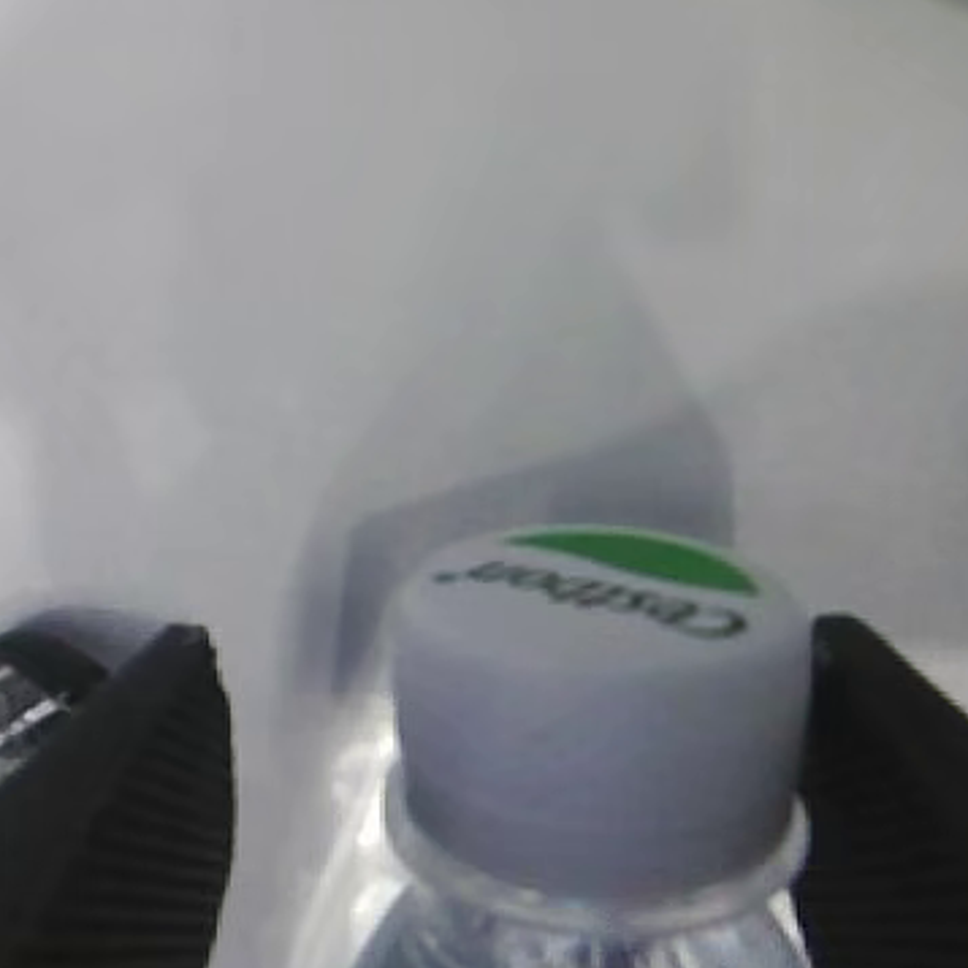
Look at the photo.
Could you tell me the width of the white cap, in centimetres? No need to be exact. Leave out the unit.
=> 3
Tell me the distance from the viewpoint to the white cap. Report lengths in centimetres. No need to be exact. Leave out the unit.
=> 9
